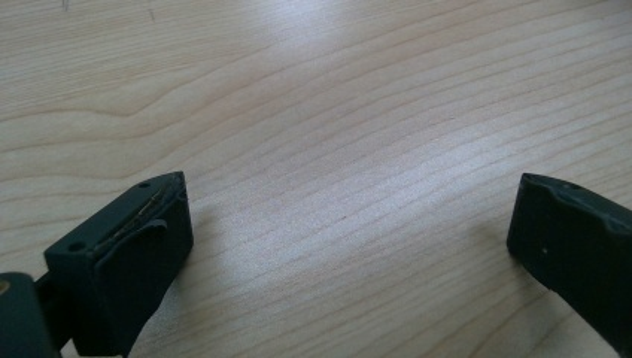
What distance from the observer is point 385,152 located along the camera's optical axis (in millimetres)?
108

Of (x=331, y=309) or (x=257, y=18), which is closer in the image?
(x=331, y=309)

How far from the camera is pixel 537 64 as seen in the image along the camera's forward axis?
124 mm

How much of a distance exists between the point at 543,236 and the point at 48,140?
0.151 metres

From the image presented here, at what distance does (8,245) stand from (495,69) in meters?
0.174

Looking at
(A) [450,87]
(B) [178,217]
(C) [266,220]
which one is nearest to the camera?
(B) [178,217]

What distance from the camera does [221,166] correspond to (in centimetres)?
10.7

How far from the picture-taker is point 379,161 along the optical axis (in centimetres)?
10.7

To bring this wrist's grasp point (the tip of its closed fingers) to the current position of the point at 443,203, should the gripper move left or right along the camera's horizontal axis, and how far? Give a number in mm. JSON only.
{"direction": "right", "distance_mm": 30}

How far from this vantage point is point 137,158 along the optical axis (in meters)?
0.108

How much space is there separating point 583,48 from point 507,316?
0.365ft

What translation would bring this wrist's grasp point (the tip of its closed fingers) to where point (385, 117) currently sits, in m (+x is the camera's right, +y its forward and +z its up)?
(0.015, 0.001, 0.029)

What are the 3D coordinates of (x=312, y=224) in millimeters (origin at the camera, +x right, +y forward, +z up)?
(-1, 99, -14)

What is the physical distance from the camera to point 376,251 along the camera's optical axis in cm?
9.5

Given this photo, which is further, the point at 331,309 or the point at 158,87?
the point at 158,87

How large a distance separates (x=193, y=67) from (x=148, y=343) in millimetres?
95

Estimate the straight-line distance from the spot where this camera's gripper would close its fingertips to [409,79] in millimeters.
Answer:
52

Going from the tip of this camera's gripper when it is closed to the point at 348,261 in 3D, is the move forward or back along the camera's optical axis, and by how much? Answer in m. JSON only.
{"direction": "back", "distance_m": 0.020}

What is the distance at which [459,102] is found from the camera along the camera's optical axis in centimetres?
11.7

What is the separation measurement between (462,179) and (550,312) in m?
0.043

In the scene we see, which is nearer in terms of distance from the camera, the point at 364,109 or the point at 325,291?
the point at 325,291

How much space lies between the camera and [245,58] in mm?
126

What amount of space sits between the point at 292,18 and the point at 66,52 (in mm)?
92

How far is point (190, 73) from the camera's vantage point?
123 millimetres

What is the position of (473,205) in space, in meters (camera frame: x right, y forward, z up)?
(0.049, 0.101, -0.008)

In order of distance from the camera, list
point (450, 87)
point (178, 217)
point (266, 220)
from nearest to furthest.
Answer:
point (178, 217) < point (266, 220) < point (450, 87)

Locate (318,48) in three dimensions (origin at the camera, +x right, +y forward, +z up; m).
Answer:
(0.001, 0.128, 0.052)
